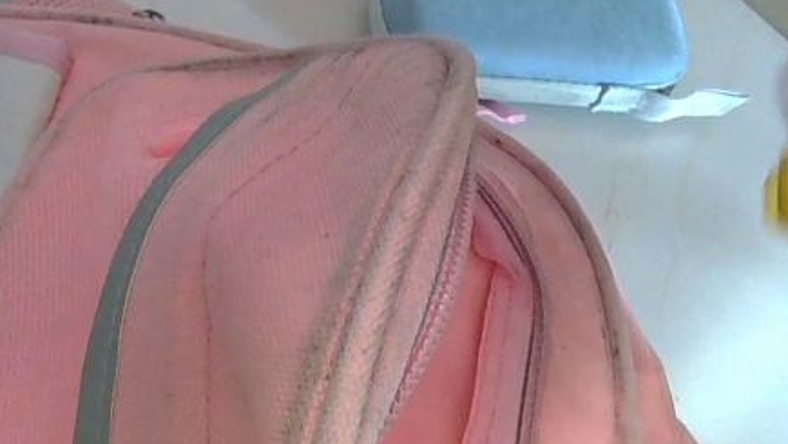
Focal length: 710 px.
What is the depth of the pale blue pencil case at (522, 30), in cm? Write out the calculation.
Actual size ≈ 16.7 cm
Opposite edges: (382, 13), (687, 51)
Size in pixels = √((687 − 382)² + (51 − 13)²) = 307 px
Depth = focal length × actual size ÷ size in pixels = 710 × 16.7 ÷ 307 = 38.6 cm
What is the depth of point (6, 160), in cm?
22.5
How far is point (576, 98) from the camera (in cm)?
37.3
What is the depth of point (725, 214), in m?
0.401
